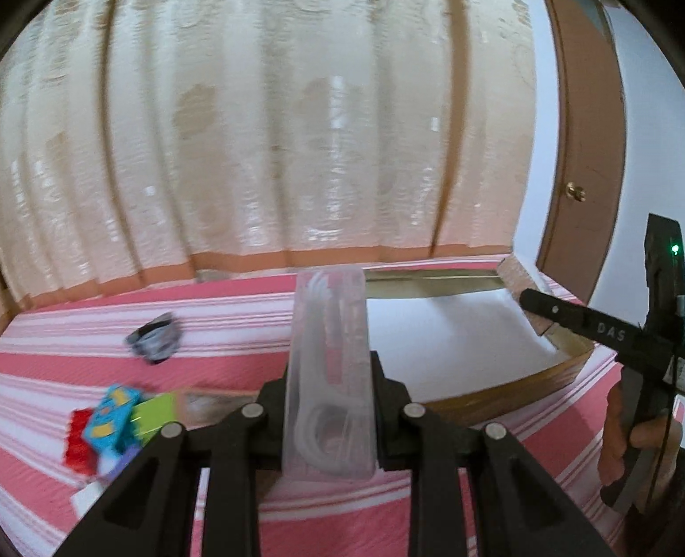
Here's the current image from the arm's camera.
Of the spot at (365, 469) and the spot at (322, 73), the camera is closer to the spot at (365, 469).
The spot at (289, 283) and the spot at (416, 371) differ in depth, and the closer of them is the spot at (416, 371).
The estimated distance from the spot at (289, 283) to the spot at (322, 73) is 314 millimetres.
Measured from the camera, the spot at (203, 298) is 354 millimetres away.
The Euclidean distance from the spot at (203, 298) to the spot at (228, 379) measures 165 millimetres.
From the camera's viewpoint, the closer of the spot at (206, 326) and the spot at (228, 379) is the spot at (228, 379).
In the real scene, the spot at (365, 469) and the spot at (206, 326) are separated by 298 millimetres, point to point.
